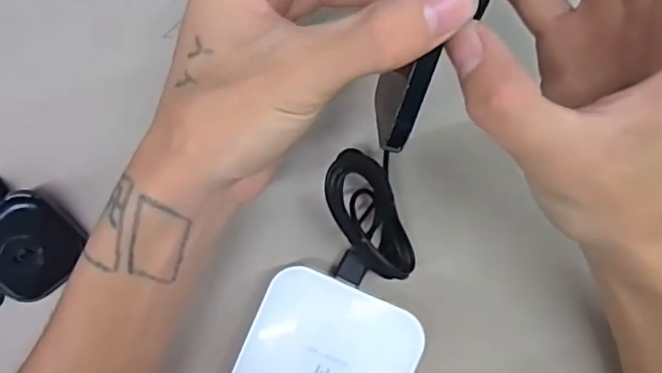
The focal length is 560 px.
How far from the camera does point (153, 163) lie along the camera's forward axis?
0.670ft

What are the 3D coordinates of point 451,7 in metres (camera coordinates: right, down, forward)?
(0.036, -0.056, 0.185)

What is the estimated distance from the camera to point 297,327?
0.30m

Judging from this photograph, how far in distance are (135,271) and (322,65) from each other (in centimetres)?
11.1

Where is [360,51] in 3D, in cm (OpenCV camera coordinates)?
(0.8, -4.2, 18.1)

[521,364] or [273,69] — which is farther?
[521,364]

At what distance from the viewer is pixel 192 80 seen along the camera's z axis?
7.93 inches

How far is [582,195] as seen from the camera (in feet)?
0.68

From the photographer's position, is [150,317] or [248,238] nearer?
[150,317]

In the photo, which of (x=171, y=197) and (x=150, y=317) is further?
(x=150, y=317)

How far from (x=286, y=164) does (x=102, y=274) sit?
0.13 metres

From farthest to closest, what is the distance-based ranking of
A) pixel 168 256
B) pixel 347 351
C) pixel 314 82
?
pixel 347 351
pixel 168 256
pixel 314 82

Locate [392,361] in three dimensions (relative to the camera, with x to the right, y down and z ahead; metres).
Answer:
(0.032, 0.094, 0.303)

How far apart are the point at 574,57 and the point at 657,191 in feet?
0.20

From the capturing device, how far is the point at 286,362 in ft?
0.99

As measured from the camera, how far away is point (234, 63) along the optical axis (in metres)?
0.20

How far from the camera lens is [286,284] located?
0.30m

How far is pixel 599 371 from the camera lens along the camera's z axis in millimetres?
325

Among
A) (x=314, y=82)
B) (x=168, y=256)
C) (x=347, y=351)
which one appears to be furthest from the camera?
(x=347, y=351)

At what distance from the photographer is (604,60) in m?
0.23

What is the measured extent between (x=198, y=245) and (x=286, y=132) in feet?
0.22

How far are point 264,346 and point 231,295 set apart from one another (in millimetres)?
42

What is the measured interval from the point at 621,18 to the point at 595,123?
52 mm
